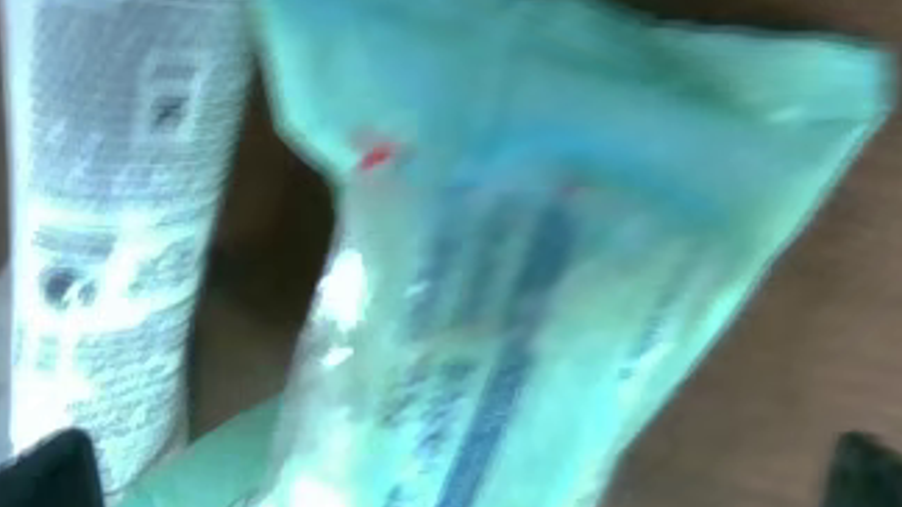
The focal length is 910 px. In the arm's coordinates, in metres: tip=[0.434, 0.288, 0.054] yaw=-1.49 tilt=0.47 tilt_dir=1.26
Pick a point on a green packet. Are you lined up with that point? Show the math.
Green packet: at (583, 154)
Going straight down, the gripper lands at: (524, 390)
Error right in the image: about 0.002 m
Error up in the image: about 0.028 m
Image right, in the arm's axes = (cos(yaw), sin(yaw)) = (cos(-1.49), sin(-1.49)) = (0.081, -0.997)
Image up, in the arm's axes = (-sin(yaw), cos(yaw)) = (0.997, 0.081)
Move = error right * image right + error up * image up = 0.002 * (0.081, -0.997) + 0.028 * (0.997, 0.081) = (0.028, 0.000) m
Target = tip + move = (0.434, 0.288) + (0.028, 0.000) = (0.462, 0.288) m
Length of the move = sqrt(0.028^2 + 0.000^2) = 0.028 m
Lined up (within 0.02 m)? 0.028 >= 0.02, so no
